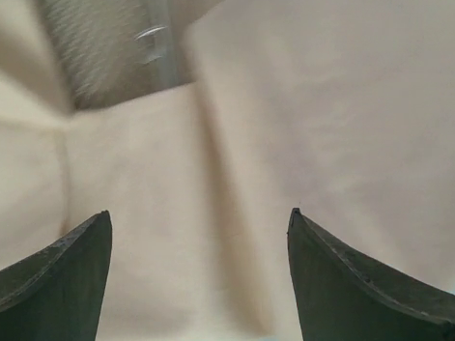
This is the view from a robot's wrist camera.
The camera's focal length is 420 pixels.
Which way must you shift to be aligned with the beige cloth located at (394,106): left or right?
right
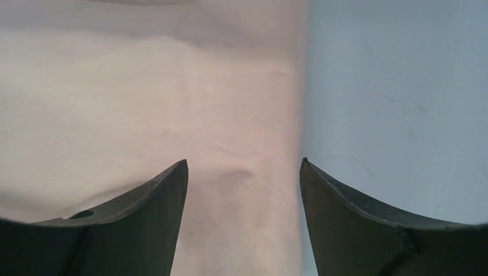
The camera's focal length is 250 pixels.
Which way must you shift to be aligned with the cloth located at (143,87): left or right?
left
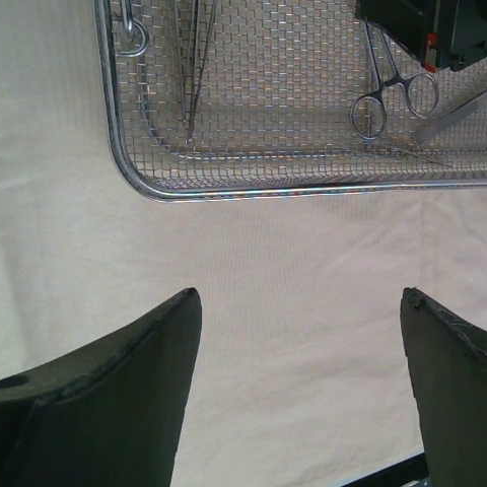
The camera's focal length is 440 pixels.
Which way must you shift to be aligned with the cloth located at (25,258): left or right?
left
